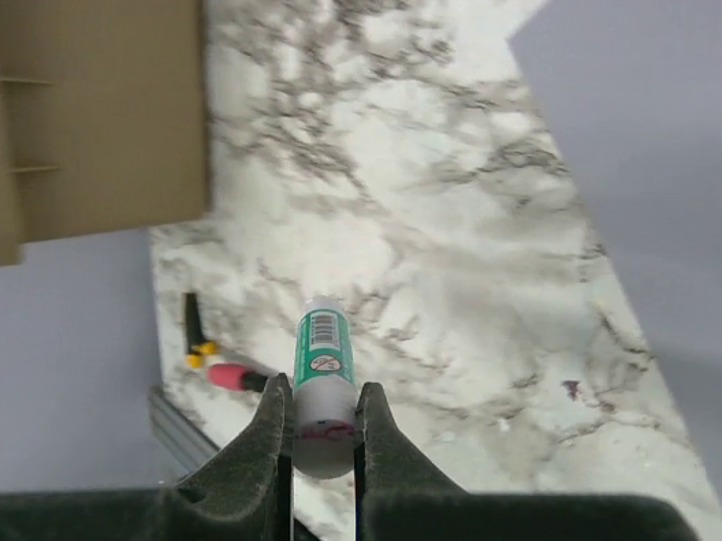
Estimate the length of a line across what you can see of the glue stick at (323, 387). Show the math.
Physical span ≈ 1.7 cm
Edge pixels: (294, 387), (354, 388)
Span in pixels = √((354 - 294)² + (388 - 387)²) = 60 px
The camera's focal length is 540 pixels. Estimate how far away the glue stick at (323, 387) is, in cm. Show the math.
Distance = focal length · physical span / span in pixels = 540 · 1.7 / 60 = 15.3 cm
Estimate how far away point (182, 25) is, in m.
0.40
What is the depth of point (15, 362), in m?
0.60
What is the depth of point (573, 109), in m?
0.21
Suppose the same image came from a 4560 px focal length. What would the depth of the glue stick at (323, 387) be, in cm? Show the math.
Distance = focal length · physical span / span in pixels = 4560 · 1.7 / 60 = 129.2 cm
